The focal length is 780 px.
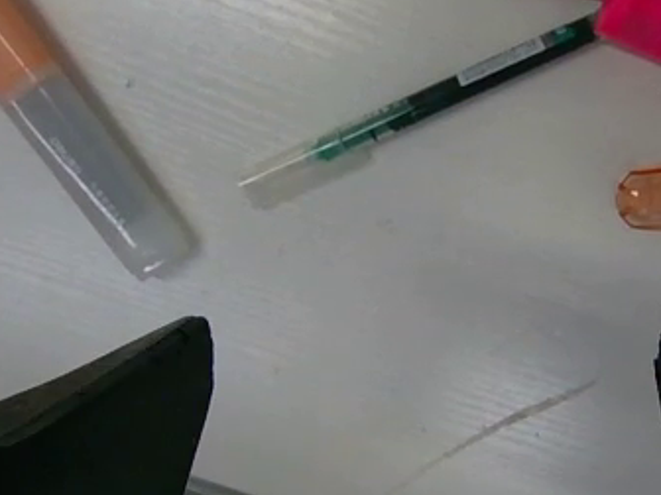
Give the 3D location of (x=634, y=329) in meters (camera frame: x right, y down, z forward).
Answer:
(0.108, 0.029, 0.262)

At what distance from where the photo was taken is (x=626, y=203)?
247mm

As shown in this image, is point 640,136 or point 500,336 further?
point 500,336

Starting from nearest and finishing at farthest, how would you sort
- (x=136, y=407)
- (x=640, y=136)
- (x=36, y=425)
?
(x=36, y=425) < (x=136, y=407) < (x=640, y=136)

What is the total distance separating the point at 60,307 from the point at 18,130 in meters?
0.065

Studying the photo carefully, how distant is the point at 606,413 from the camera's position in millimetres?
271

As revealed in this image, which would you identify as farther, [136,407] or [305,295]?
[305,295]

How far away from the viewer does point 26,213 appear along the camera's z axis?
0.296 meters

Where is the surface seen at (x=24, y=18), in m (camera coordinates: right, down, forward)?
(-0.099, -0.075, 0.271)

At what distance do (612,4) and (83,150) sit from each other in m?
0.179

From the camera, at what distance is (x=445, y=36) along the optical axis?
253 millimetres

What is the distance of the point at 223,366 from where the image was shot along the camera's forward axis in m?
0.296

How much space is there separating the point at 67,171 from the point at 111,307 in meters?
0.053

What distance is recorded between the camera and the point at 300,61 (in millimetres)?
265

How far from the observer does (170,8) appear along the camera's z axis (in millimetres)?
269

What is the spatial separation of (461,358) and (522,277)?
0.037m

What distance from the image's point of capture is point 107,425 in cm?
11.3

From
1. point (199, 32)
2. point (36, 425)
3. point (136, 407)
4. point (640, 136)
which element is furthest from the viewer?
point (199, 32)

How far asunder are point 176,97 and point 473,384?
0.476 ft

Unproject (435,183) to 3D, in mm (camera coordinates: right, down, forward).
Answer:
(36, -22, 265)

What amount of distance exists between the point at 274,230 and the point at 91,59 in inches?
3.33

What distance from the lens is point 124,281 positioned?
295mm
